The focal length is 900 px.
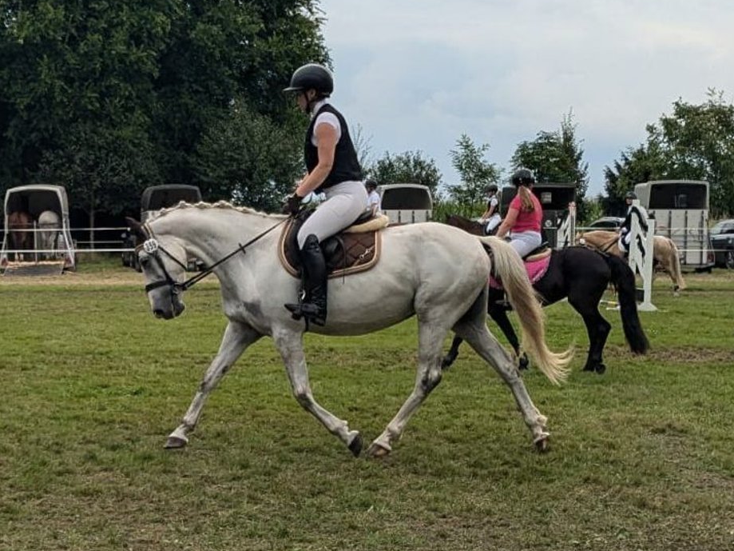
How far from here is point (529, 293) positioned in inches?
296

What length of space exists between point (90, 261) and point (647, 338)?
26162 millimetres

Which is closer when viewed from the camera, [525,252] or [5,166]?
[525,252]

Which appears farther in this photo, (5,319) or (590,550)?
(5,319)

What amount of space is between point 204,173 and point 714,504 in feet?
113

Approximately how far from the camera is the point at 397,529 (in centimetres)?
522

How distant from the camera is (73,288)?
23044 mm

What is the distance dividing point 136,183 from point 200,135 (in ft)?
15.0

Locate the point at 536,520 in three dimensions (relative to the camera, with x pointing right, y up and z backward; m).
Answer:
(1.01, -1.45, -5.43)

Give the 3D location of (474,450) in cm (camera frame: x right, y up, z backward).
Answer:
(83, -136, -708)

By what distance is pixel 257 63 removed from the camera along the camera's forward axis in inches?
1575

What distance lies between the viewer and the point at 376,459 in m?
6.81

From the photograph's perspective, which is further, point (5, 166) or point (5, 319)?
point (5, 166)

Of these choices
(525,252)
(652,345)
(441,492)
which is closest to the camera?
(441,492)

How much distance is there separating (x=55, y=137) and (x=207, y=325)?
2384 cm

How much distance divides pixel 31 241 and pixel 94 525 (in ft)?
93.4

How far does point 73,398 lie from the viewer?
905cm

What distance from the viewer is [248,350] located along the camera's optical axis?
41.3ft

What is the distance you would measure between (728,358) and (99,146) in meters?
29.1

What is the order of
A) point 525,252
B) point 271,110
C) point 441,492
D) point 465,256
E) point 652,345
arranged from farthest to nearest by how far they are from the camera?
1. point 271,110
2. point 652,345
3. point 525,252
4. point 465,256
5. point 441,492

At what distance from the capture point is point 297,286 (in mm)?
6861

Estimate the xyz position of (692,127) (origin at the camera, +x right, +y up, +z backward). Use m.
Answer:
(15.52, 7.06, -43.21)

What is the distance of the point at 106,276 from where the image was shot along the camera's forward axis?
90.9 ft
